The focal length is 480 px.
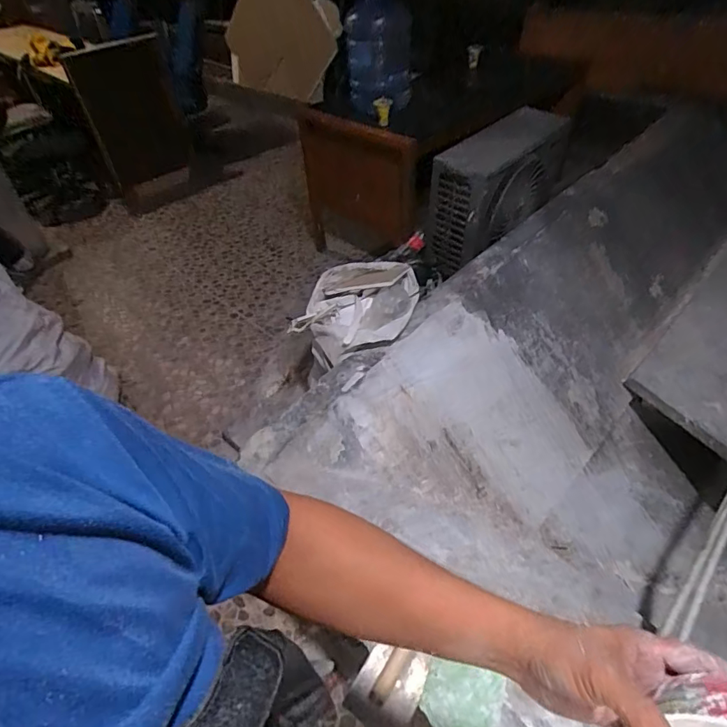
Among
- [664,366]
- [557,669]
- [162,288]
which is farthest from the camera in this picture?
[162,288]

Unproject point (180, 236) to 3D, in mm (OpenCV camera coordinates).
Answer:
(-1006, -698, 2625)

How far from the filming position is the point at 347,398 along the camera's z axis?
1256 mm

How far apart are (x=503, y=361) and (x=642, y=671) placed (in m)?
1.228

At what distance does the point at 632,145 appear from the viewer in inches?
84.78

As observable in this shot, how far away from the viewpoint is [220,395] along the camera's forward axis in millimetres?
1865

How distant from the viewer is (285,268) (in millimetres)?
2394

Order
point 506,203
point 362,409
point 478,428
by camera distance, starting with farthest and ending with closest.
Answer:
point 506,203 > point 478,428 > point 362,409

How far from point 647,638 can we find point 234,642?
30.6 centimetres

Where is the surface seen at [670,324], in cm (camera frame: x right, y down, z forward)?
(124.4, -15.9, 193.7)

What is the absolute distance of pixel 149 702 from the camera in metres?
0.212

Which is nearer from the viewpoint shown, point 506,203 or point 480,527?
point 480,527

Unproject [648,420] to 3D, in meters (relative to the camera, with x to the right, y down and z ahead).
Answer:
(1.138, 0.228, 1.907)

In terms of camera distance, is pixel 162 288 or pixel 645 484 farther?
pixel 162 288

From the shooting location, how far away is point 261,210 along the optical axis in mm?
2798

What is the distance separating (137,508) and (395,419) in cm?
110.5

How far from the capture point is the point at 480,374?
4.882 ft

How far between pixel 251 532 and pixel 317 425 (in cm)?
84.5

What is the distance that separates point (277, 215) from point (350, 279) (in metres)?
1.571

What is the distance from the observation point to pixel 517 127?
162.4 centimetres

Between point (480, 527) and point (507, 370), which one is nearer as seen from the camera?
point (480, 527)

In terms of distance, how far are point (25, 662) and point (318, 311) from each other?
1.242 m

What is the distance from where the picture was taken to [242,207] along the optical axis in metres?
2.703
